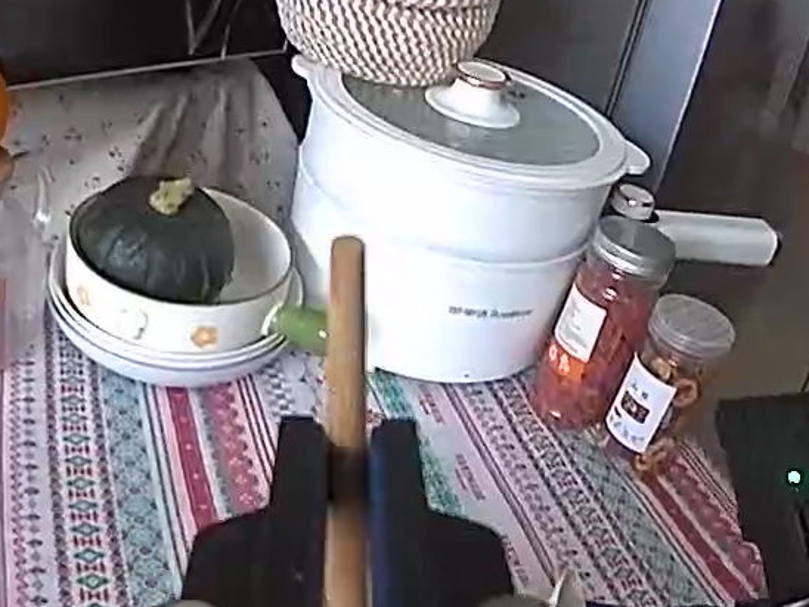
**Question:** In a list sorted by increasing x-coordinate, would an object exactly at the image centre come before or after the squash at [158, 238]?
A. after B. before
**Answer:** A

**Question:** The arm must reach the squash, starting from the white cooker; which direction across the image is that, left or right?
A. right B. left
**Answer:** B

